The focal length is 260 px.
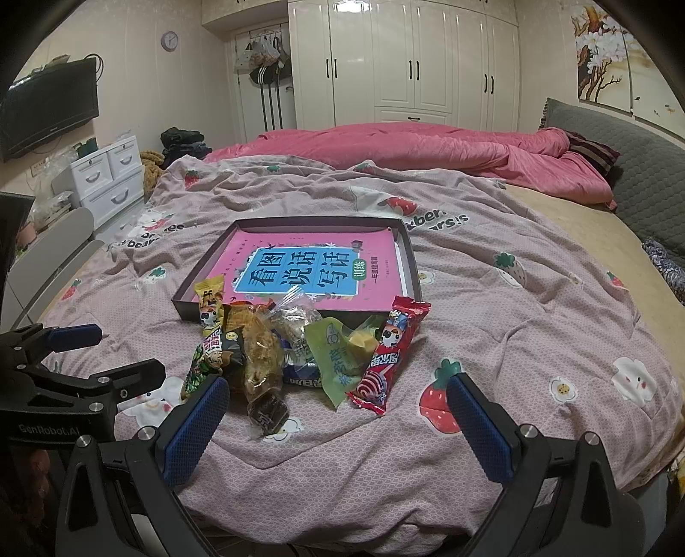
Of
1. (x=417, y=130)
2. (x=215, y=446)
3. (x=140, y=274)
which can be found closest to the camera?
(x=215, y=446)

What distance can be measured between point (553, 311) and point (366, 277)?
0.287m

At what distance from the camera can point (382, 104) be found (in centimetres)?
203.5

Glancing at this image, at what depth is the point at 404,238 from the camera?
395mm

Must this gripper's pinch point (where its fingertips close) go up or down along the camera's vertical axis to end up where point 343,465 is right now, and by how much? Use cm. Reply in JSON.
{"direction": "down", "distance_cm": 9.0}

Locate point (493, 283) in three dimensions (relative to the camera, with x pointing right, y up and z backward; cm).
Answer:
(22.5, 2.4, -33.7)

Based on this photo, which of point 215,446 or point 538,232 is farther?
point 538,232

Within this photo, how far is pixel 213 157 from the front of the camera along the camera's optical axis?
846 millimetres

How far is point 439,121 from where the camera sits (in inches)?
81.77

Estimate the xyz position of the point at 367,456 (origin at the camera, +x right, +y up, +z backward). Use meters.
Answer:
(0.022, -0.121, -0.177)

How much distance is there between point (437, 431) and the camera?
177 mm

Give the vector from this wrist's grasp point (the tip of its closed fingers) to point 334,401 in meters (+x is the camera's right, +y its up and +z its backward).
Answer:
(-0.005, -0.052, -0.089)

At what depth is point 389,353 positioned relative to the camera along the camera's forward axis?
0.223 metres

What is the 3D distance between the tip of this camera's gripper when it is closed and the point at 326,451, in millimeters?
101

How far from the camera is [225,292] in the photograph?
0.338m

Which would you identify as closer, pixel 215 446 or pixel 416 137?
pixel 215 446

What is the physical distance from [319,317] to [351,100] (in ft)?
8.771

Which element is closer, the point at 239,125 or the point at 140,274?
the point at 140,274

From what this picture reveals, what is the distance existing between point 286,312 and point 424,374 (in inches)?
5.61

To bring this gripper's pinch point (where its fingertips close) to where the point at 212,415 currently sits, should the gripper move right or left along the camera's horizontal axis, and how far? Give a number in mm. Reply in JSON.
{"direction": "left", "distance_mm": 51}

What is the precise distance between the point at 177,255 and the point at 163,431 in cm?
43.9

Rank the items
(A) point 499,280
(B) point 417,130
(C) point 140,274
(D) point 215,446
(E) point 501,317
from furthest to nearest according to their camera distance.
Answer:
1. (B) point 417,130
2. (C) point 140,274
3. (A) point 499,280
4. (E) point 501,317
5. (D) point 215,446

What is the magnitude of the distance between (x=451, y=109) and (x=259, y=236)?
2673mm

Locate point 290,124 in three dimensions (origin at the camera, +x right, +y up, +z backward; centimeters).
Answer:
(-60.3, 218.4, -271.3)

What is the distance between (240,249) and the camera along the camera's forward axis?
0.420m

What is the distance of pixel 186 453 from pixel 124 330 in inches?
13.15

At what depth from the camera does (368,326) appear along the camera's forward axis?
0.257 metres
